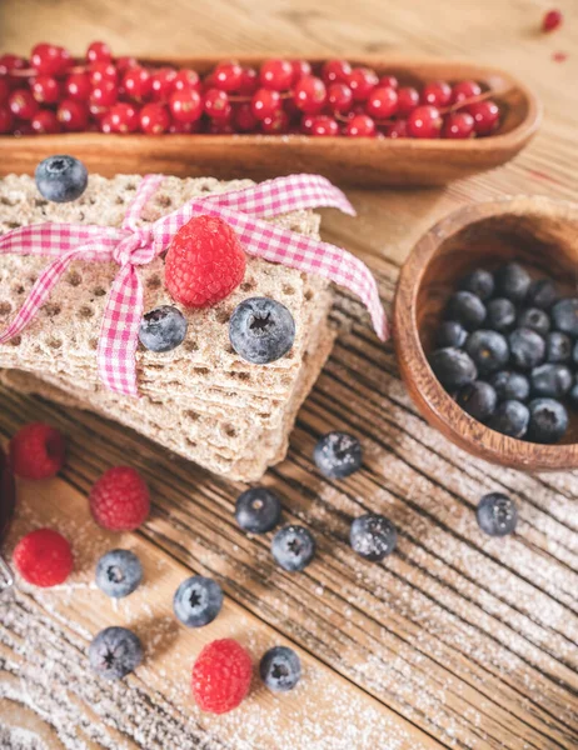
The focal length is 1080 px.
Between the raspberry at pixel (204,263) and pixel (154,608), the one lying at greater depth is pixel (154,608).
The ribbon tail at pixel (121,333) sits 264 mm from the camera.
The distance from the camera to the blueberry at pixel (262,330) is 255 mm.
In camera coordinates, pixel (220,596) has a depth of 298 mm.
From the viewpoint of this photo, pixel (438,205) is 346 mm away.
Pixel (428,560) lies at roughly 307 mm from the camera.
The segment joining the raspberry at pixel (204,263) and the blueberry at pixel (262,330) has a length of 22 mm.
